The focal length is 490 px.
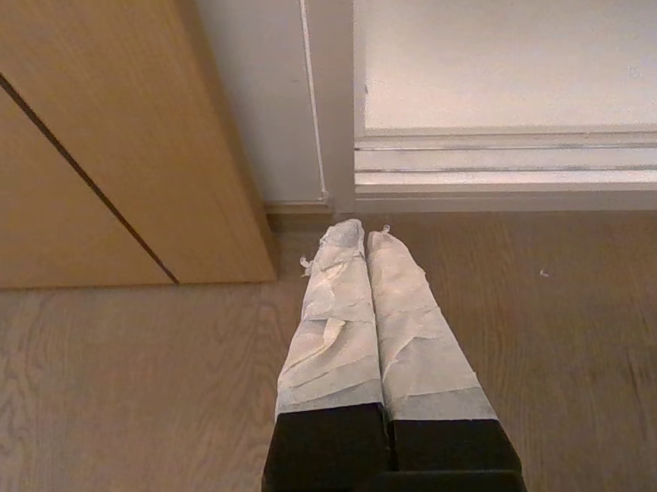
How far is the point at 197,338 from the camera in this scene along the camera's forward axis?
754mm

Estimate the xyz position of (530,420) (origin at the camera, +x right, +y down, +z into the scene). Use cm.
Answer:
(27.3, 23.7, 66.8)

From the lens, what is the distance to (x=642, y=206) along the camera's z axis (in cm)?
80.4

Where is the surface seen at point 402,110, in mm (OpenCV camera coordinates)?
(121, -221, 817)

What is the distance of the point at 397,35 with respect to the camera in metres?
0.883

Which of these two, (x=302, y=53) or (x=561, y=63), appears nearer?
(x=302, y=53)

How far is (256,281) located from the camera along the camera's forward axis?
0.773 meters

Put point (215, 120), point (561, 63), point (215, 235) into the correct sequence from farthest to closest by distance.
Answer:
point (561, 63) → point (215, 235) → point (215, 120)

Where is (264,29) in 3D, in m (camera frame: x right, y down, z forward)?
(-0.064, -0.217, 0.497)

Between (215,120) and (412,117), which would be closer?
(215,120)

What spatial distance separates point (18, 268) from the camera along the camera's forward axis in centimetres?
70.9

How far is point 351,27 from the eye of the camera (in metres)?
0.504

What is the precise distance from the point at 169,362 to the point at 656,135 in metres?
0.834

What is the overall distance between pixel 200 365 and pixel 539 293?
52.5 centimetres

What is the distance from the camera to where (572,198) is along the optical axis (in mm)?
792

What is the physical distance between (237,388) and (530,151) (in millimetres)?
581

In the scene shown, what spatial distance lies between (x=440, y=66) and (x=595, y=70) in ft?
0.837

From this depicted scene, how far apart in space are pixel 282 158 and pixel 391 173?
18.6 cm

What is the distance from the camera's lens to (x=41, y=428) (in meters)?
0.704

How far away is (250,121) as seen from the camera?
62.0 cm

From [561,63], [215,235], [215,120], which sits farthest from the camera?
[561,63]

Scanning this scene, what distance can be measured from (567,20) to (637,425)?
0.675m

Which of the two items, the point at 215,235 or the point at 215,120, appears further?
the point at 215,235
